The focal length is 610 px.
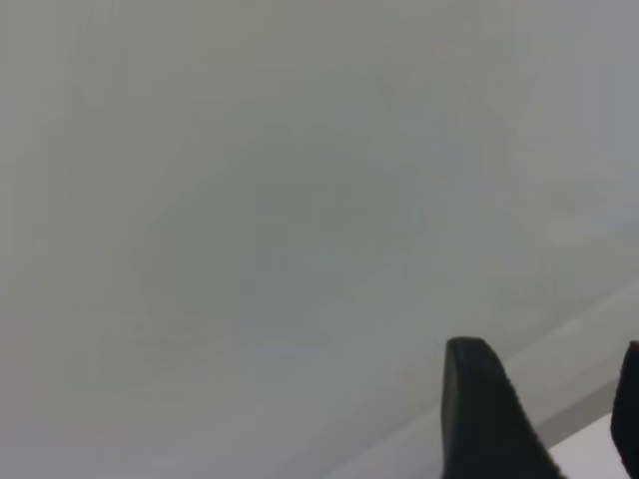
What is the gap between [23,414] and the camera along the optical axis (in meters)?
0.402

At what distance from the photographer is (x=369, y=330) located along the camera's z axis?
0.453m

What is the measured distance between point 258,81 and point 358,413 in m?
0.275

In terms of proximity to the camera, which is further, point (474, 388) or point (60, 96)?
point (60, 96)

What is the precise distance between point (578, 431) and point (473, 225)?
0.634 ft

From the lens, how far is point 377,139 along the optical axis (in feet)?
1.266

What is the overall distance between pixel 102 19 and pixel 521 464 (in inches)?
12.00

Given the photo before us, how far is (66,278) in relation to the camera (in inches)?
14.47

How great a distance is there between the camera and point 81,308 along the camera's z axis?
1.244 feet

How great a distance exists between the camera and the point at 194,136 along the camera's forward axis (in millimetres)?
351

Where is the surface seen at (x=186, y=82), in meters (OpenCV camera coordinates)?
(-0.076, -0.090, 0.337)

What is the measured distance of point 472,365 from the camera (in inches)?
4.45

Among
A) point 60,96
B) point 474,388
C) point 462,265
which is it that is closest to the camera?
point 474,388

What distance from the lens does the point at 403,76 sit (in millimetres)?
372

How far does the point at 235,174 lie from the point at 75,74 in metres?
0.100

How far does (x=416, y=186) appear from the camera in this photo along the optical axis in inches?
16.11

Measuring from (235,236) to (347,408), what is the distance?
0.595 ft

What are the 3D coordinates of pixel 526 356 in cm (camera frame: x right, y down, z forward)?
(16.6, 9.1, 50.8)

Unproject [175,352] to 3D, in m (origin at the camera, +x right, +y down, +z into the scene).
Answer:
(-0.101, 0.071, 0.413)

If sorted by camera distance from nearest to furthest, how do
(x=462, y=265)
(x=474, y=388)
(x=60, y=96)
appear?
(x=474, y=388), (x=60, y=96), (x=462, y=265)

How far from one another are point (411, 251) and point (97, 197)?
0.688 feet

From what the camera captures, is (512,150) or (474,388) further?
(512,150)
